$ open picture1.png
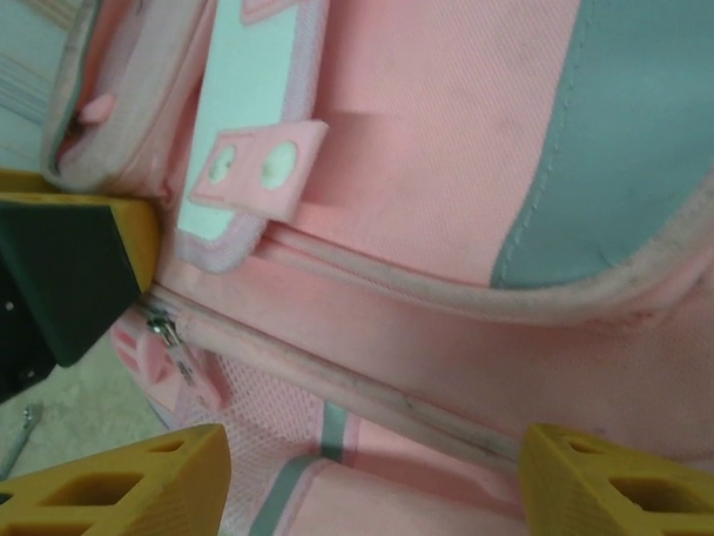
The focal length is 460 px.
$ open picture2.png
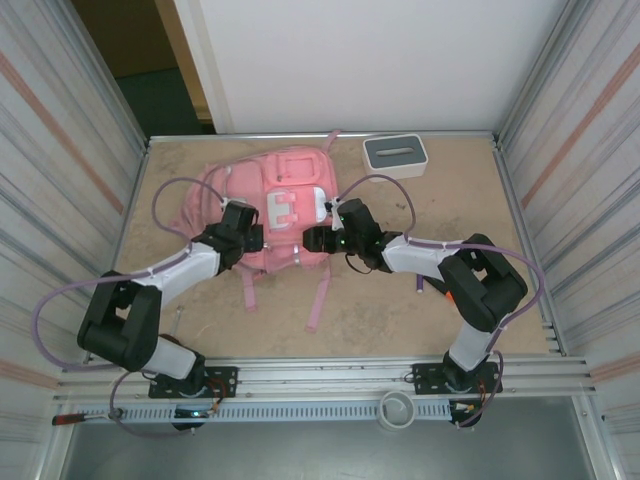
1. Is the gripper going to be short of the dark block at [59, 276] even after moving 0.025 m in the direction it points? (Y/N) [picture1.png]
Y
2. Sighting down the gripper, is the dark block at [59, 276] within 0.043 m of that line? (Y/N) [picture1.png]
N
